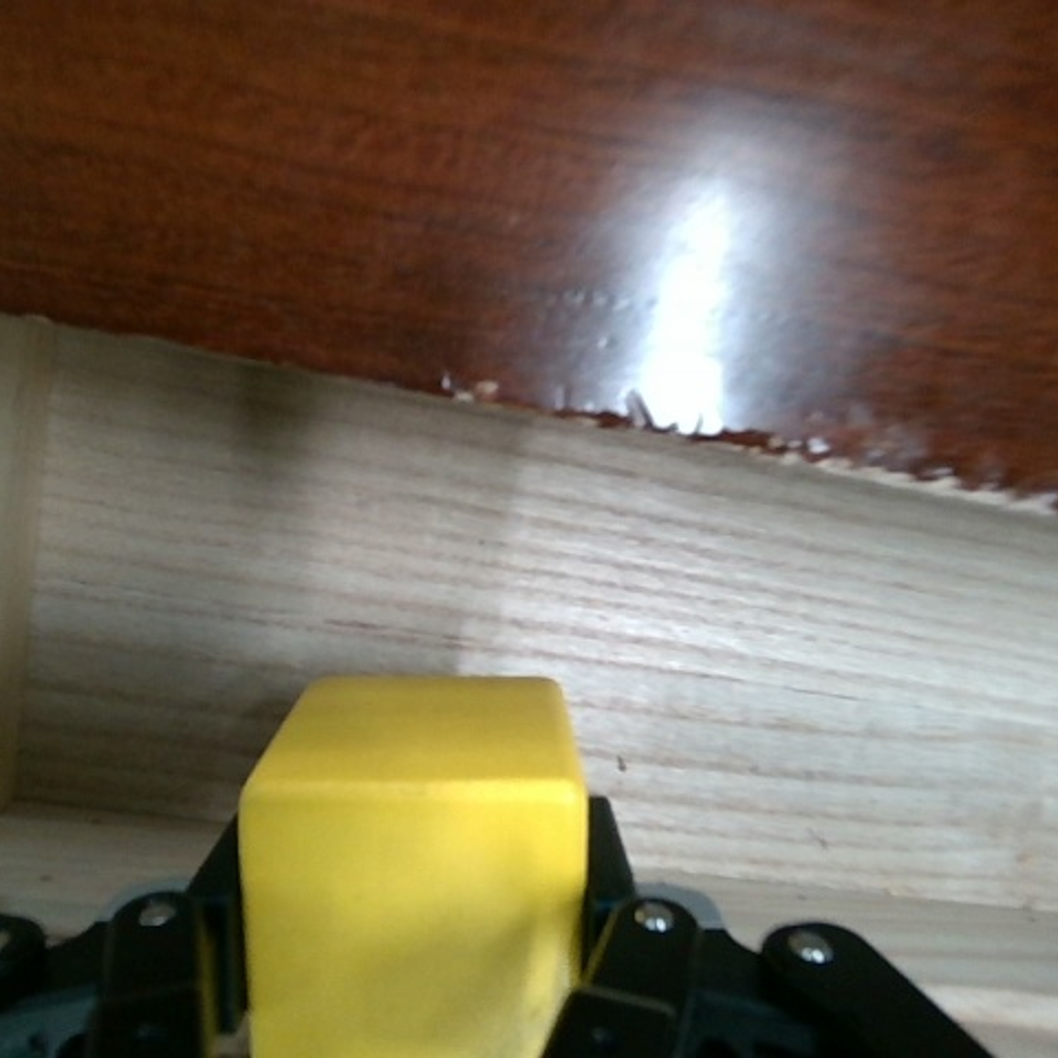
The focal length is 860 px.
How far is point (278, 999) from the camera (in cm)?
12.3
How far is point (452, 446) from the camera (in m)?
0.21
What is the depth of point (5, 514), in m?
0.18
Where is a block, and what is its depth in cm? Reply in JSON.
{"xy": [413, 810], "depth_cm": 12.1}
